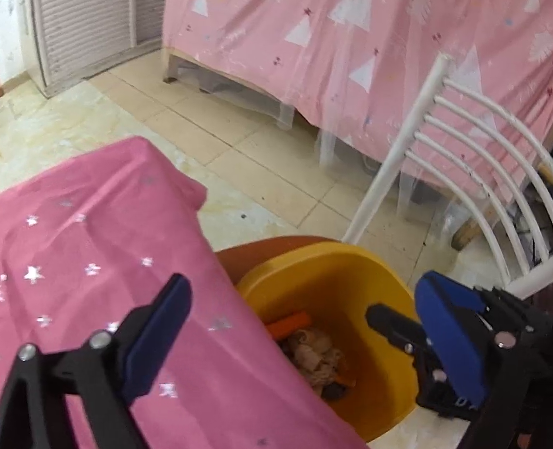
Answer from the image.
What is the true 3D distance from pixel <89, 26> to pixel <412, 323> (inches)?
Around 88.7 in
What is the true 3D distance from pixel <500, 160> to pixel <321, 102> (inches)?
Around 31.0 in
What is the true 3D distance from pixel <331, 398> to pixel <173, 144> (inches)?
Around 50.8 in
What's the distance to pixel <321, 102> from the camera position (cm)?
Around 117.1 cm
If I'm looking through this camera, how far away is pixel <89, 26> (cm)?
Around 135.5 cm
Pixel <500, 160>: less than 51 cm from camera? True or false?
False
